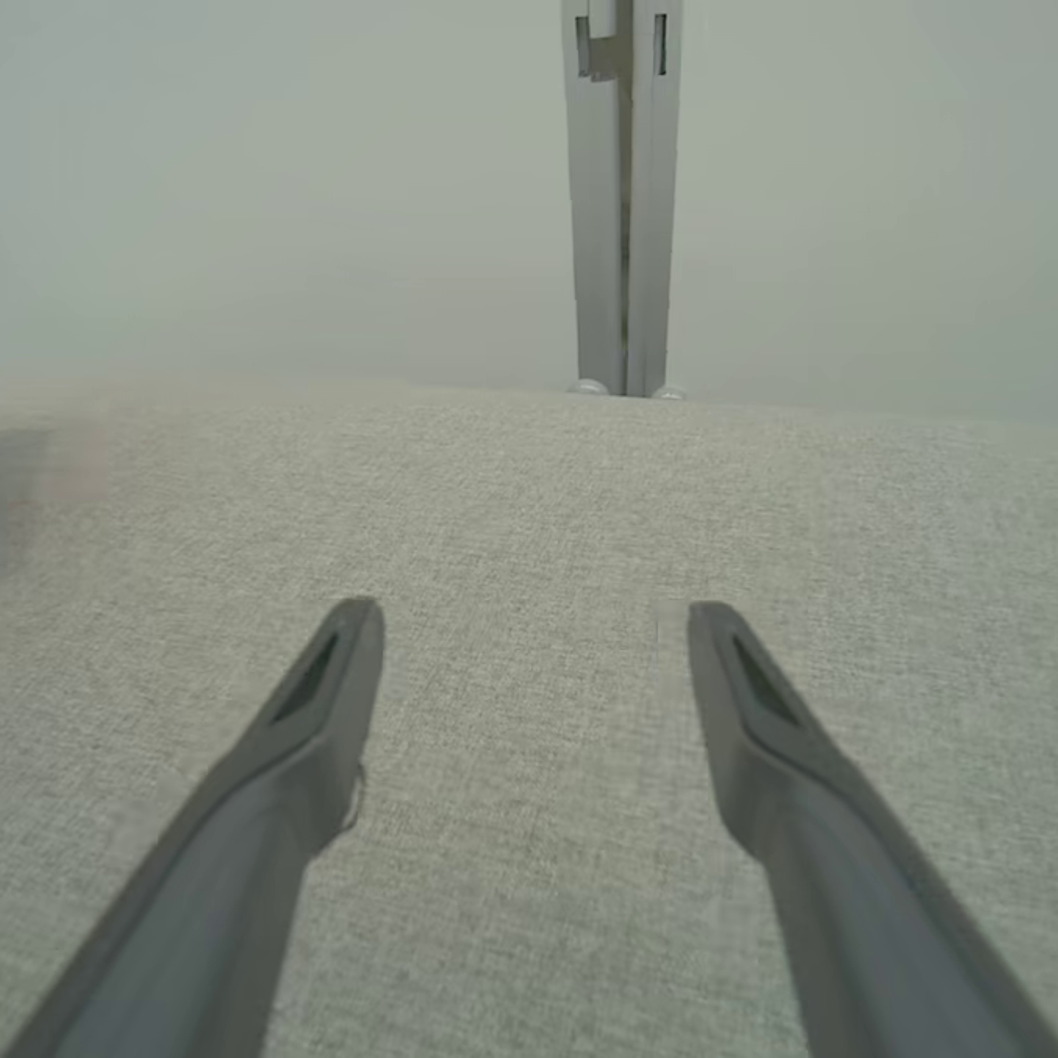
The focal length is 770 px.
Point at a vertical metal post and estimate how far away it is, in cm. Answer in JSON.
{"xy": [605, 188], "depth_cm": 57.2}
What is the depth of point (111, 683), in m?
0.222
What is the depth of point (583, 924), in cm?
15.3
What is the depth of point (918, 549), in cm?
24.1
